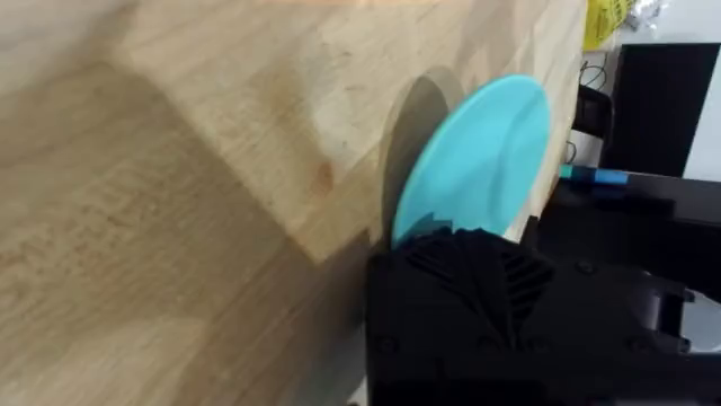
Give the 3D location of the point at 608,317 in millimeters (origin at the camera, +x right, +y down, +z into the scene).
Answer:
(83, 36, 135)

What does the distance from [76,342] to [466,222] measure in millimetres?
166

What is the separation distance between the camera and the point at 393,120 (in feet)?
0.546

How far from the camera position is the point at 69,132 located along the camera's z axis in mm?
68

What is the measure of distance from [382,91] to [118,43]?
0.098 m

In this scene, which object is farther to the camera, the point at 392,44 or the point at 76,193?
the point at 392,44

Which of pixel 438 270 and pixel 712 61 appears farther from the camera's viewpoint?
pixel 712 61

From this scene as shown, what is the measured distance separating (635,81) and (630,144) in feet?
0.954

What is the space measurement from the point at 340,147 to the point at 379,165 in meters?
0.028

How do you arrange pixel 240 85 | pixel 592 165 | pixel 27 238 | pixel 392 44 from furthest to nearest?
pixel 592 165, pixel 392 44, pixel 240 85, pixel 27 238

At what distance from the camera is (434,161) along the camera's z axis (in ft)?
0.572

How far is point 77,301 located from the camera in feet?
0.242

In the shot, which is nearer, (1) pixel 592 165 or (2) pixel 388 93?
(2) pixel 388 93

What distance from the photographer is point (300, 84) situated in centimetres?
11.5

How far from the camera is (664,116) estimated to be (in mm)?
1881

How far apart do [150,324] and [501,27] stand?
0.910ft

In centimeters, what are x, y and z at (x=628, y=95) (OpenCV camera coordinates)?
(126.6, -52.3, 191.8)

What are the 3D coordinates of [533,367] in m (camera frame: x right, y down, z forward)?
(0.045, 0.041, 0.105)

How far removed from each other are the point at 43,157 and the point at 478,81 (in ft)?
0.772

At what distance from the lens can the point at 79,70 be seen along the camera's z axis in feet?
0.223

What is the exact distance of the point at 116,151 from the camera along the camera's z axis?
2.97 inches

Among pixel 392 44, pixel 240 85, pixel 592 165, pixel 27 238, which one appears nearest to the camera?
pixel 27 238

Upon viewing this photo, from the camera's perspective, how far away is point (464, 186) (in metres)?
0.191
